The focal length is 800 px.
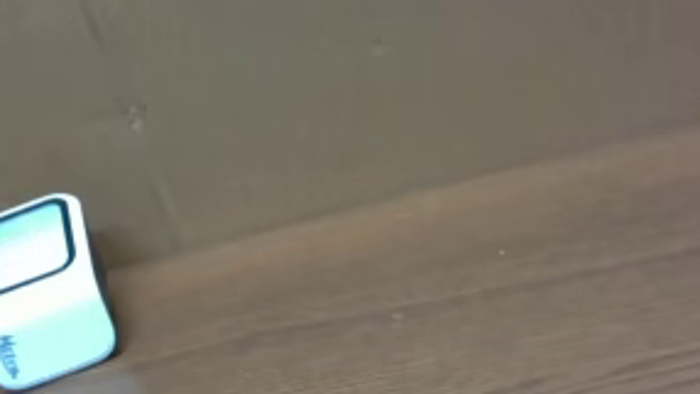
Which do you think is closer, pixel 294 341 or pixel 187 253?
pixel 294 341

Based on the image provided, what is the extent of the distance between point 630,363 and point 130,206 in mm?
405

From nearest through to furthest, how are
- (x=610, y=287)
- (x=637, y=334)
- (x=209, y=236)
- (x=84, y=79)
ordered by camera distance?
(x=637, y=334) → (x=610, y=287) → (x=84, y=79) → (x=209, y=236)

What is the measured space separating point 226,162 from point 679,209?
0.318 metres

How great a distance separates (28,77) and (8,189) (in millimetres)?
101

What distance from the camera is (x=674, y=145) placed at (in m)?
0.606

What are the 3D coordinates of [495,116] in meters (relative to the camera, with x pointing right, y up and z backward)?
(0.105, 0.059, -0.623)

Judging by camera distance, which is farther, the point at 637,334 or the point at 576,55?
the point at 576,55

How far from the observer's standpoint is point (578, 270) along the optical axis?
483 mm

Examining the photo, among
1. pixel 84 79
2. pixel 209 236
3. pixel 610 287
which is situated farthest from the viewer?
pixel 209 236

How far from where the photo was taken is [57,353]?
1.644 feet

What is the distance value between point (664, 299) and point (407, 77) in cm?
25.3

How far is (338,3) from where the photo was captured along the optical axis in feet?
1.924

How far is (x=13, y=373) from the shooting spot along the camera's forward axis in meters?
0.497

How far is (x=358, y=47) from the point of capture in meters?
0.599

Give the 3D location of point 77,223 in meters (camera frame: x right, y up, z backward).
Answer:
(-0.197, -0.019, -0.551)

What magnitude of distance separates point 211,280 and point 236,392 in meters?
0.159

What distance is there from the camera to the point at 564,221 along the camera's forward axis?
1.781ft

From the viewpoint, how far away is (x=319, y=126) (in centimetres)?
62.2

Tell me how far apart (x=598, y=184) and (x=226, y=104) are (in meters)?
0.272

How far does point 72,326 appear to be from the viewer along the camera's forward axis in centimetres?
49.7

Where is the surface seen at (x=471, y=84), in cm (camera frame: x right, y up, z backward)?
(8.5, 8.1, -61.3)
